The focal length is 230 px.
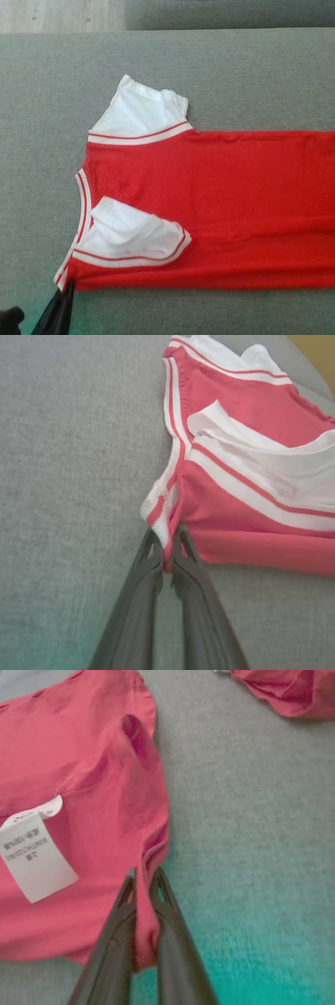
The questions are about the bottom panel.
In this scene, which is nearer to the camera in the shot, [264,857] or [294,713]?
[264,857]

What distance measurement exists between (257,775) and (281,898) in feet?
0.211

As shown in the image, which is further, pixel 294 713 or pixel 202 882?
pixel 294 713

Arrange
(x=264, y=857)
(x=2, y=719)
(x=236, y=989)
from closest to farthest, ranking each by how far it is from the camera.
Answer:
(x=236, y=989)
(x=264, y=857)
(x=2, y=719)

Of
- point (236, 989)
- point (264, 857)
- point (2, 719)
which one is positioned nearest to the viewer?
point (236, 989)

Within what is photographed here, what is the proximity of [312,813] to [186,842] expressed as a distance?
0.189 feet

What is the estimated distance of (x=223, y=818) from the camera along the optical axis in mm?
113

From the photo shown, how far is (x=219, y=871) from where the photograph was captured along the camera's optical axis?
0.100 meters

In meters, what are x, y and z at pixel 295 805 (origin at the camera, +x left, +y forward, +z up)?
(-0.059, 0.114, 0.015)

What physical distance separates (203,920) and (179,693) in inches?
6.52

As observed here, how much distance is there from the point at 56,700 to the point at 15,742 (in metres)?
0.051

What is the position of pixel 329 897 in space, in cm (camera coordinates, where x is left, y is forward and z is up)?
(-6.1, 9.1, -2.3)

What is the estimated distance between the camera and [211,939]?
0.087m

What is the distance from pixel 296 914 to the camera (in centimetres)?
8.9

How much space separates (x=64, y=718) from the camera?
17.1 centimetres

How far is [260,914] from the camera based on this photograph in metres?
0.090

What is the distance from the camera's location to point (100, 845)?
11.0 centimetres

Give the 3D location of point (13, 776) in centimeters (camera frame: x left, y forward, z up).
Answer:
(10.0, 14.2, 4.0)

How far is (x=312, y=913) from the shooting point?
88 millimetres

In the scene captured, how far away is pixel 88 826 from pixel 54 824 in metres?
0.017

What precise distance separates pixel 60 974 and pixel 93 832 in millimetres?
65

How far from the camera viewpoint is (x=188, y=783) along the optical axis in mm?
127
